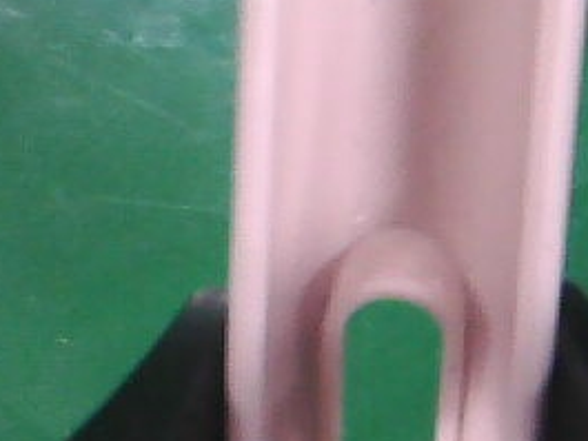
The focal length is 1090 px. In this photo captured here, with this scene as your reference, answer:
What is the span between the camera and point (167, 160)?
0.722ft

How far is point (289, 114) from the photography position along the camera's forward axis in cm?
11.0

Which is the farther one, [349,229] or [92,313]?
[92,313]

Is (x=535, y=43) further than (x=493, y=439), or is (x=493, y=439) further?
(x=535, y=43)

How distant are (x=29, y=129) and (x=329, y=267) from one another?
11.4 cm

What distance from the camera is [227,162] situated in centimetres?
21.8

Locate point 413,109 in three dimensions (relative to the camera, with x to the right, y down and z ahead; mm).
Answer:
(13, -12, 115)

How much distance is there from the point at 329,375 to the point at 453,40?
0.039 m

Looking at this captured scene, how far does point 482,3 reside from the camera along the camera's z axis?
0.113 m

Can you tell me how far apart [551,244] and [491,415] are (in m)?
0.020

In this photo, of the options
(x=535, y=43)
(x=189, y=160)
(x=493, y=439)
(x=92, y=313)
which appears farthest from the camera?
(x=92, y=313)

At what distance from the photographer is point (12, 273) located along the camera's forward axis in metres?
0.246

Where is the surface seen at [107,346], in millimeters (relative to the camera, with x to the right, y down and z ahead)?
(-41, 28, 254)

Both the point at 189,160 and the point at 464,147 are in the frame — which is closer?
the point at 464,147

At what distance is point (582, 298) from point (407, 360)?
0.125 m

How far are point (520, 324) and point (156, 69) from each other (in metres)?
0.121

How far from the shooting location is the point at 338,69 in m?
0.114

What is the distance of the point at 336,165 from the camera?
0.114m

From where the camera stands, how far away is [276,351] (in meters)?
0.115

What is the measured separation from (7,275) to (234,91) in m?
0.072

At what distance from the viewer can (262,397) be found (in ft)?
0.350

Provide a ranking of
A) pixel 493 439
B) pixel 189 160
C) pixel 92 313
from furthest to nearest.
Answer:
1. pixel 92 313
2. pixel 189 160
3. pixel 493 439

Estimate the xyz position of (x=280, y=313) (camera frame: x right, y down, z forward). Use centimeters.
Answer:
(-0.1, 0.9, 10.9)
